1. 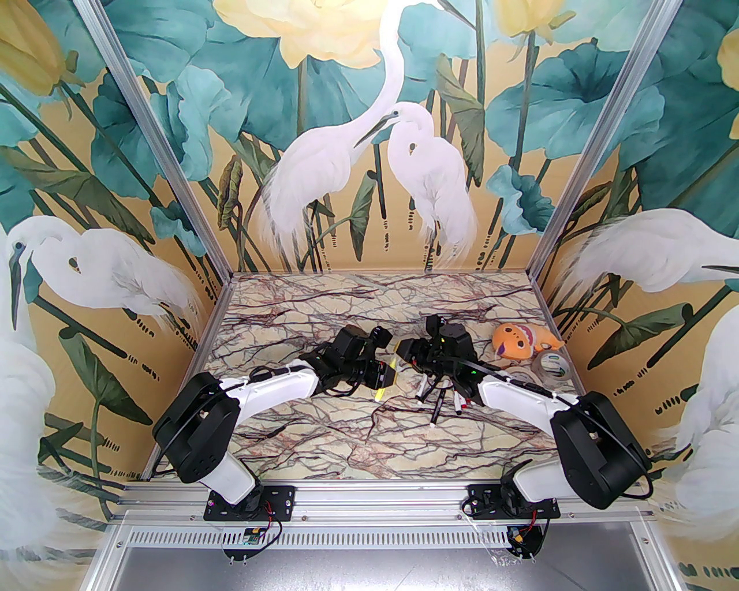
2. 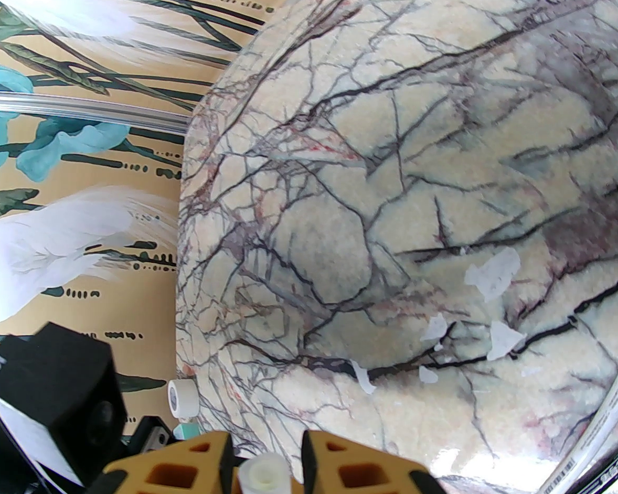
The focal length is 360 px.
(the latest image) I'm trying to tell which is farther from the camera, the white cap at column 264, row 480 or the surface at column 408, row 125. surface at column 408, row 125
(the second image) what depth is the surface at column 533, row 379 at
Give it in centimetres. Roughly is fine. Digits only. 14
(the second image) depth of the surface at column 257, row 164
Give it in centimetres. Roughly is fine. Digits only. 40
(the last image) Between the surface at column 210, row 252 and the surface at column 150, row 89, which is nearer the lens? surface at column 210, row 252
